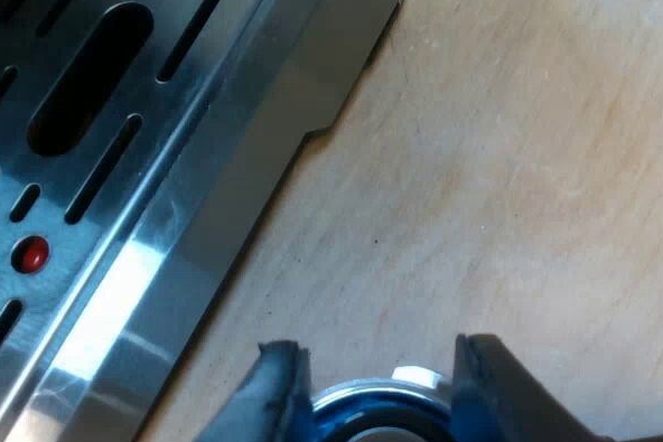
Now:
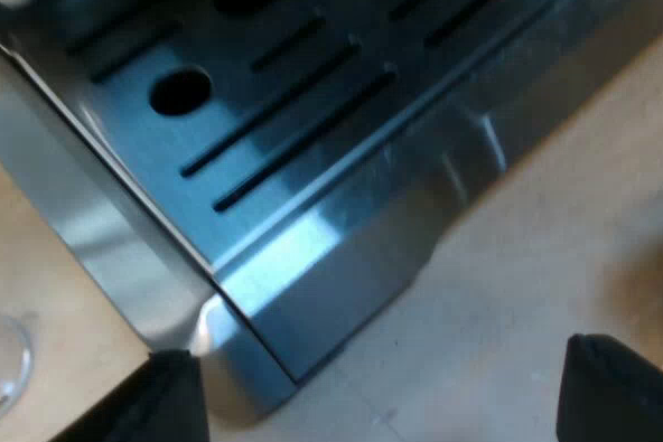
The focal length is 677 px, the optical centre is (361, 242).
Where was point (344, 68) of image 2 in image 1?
out of view
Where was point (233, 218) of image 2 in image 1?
out of view
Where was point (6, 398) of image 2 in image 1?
out of view
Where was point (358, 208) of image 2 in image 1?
out of view
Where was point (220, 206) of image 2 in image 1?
out of view
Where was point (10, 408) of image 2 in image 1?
out of view
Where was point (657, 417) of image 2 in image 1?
on the gripper
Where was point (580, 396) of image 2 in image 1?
on the gripper
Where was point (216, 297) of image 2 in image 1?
out of view
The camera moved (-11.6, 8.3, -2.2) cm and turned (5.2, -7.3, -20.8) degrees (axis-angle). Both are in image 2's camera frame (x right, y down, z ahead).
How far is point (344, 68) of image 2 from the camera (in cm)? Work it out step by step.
In image 1: out of view, so can't triangulate
Depth ≈ 20.2 cm
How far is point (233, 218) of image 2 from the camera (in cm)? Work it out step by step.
In image 1: out of view, so can't triangulate
Depth ≈ 18.2 cm
